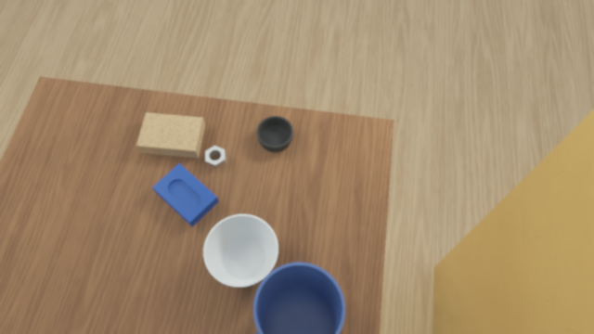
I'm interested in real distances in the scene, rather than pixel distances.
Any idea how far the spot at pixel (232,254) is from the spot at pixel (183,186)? 4.4 in
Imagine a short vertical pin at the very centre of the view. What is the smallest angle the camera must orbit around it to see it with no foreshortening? 64 deg
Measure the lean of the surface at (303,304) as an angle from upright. 90 deg
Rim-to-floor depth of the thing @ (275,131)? 0.7 in
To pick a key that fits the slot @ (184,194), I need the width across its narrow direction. 0.9 in
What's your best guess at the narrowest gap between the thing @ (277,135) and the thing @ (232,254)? 4.4 in
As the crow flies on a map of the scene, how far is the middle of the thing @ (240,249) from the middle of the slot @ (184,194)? 4.5 in
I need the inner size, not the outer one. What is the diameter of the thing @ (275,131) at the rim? 1.8 in
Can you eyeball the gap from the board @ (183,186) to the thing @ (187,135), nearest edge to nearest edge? 0.7 in
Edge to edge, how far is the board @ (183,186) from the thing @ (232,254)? 1.6 in
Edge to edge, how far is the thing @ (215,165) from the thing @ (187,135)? 0.4 in
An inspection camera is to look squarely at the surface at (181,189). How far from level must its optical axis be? 89 deg
